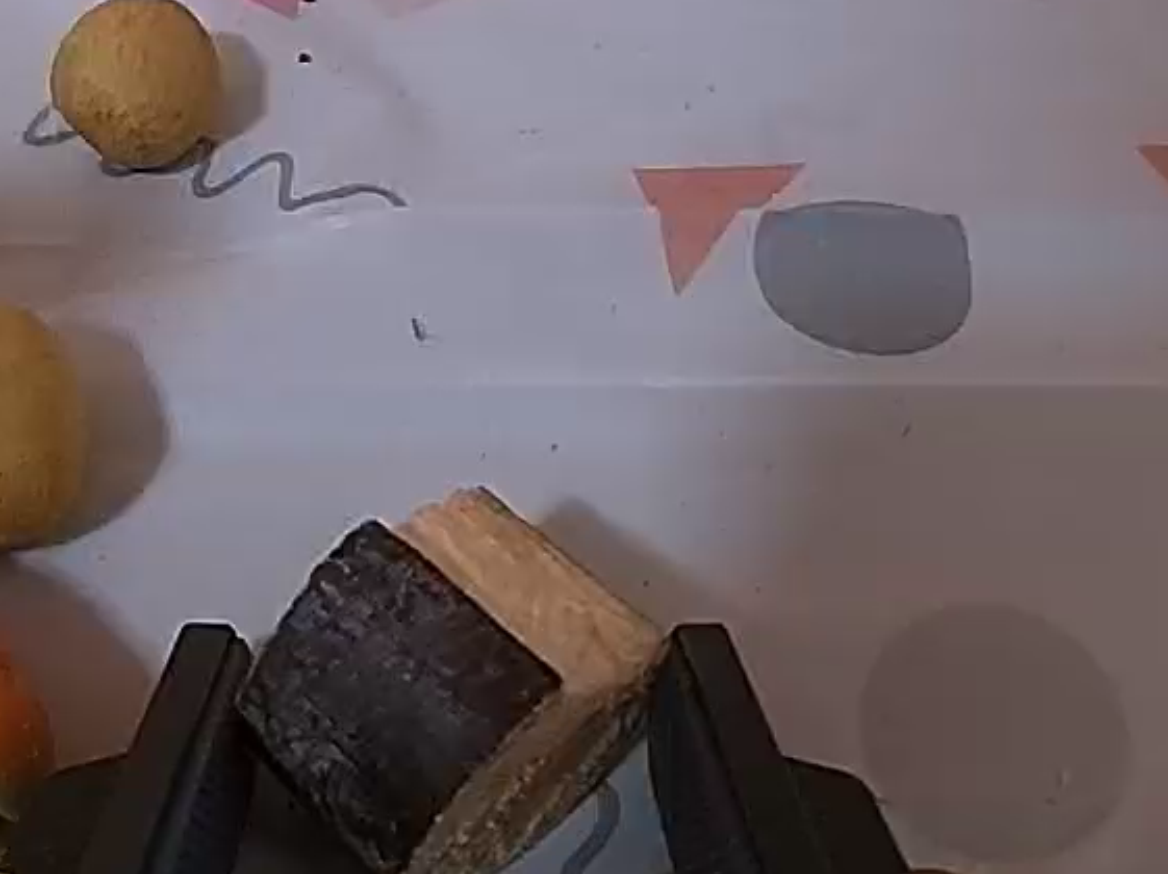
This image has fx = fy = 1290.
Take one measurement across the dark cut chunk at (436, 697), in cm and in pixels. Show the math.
Real span: about 3.2 cm
Edge pixels: (322, 822), (569, 554)
Span in pixels = sqrt((569 - 322)^2 + (822 - 554)^2) = 364 px
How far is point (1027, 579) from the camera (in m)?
0.14
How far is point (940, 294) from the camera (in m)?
0.17
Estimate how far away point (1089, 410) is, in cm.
15.2
